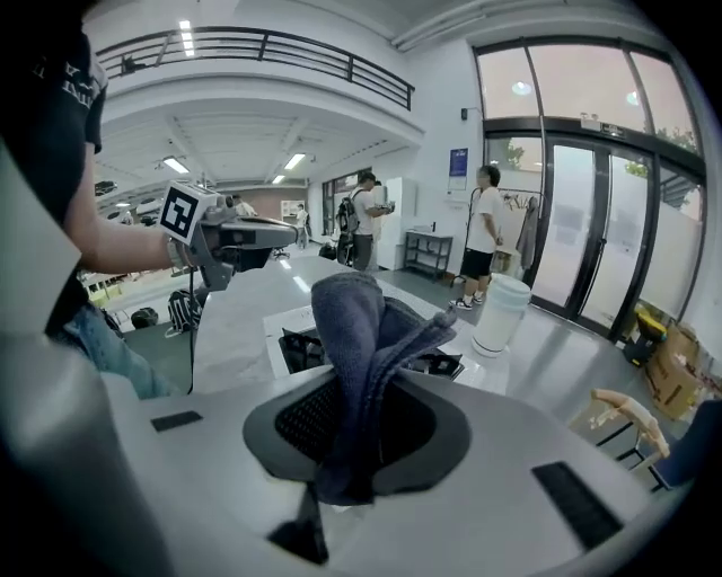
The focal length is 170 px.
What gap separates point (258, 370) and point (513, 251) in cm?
300.7

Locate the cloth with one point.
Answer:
(361,338)

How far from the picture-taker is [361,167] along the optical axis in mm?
3821

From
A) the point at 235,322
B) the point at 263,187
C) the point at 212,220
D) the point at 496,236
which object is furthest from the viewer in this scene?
the point at 263,187

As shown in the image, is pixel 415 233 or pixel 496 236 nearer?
pixel 496 236

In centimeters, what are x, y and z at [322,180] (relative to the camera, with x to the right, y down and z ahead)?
(-131.8, -344.9, 520.0)

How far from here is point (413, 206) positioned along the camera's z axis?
2885mm

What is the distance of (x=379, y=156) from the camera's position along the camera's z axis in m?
3.28

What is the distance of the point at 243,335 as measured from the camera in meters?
0.38

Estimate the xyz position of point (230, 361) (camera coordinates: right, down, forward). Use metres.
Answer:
(-0.283, 0.170, 0.300)

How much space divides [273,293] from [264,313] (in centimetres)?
14.2

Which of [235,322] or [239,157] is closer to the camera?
[235,322]

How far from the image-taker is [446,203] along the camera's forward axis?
2.45 meters

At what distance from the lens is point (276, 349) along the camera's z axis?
24.6 centimetres

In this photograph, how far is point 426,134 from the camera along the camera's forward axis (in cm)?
231.2

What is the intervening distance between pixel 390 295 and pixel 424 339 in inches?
21.26

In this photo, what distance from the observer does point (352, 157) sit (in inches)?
154.47

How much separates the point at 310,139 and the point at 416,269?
3.49 meters
